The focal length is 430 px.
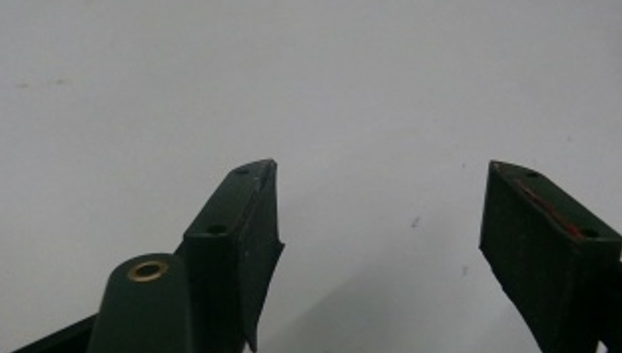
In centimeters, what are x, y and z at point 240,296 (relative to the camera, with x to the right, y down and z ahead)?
(-1.2, 2.0, 7.4)

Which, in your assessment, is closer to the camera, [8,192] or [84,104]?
[8,192]

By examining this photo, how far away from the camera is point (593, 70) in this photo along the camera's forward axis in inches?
8.32

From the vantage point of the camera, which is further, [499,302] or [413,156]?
[413,156]

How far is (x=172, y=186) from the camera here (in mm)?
151

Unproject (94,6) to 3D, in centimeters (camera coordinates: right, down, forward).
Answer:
(-10.9, -8.6, 22.5)

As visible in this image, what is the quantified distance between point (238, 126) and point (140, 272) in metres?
0.108

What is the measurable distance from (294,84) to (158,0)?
9.9cm

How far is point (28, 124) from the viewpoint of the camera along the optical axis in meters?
0.168

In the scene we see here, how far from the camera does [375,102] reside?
0.186 metres

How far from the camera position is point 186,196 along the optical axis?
5.85 inches

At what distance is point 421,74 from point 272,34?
0.252ft

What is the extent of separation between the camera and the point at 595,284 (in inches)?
2.65

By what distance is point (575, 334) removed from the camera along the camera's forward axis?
0.231 ft

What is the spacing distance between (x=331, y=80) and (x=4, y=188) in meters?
0.129

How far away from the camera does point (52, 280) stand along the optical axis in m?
0.128

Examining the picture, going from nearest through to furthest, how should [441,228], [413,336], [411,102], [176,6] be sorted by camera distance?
[413,336] → [441,228] → [411,102] → [176,6]

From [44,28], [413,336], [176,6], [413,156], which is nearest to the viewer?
[413,336]

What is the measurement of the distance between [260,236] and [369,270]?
0.056m

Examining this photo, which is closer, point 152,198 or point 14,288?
point 14,288

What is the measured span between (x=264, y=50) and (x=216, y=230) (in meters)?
0.149

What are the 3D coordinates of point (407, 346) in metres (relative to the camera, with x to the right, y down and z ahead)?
(0.027, 0.047, 0.118)

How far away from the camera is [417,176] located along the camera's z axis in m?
0.159
